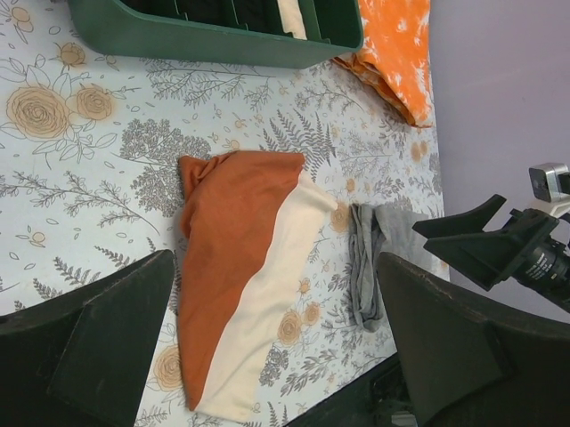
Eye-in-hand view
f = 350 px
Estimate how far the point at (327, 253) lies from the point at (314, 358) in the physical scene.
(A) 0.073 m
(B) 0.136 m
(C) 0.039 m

B

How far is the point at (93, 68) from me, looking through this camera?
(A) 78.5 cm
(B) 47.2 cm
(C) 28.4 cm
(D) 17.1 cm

C

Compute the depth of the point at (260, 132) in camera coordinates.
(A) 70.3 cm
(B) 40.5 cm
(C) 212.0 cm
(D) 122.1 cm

B

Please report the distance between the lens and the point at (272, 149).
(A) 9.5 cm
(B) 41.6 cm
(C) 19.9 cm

B

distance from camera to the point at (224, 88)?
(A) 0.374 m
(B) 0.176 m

A

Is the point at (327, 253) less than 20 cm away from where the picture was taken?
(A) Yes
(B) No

B

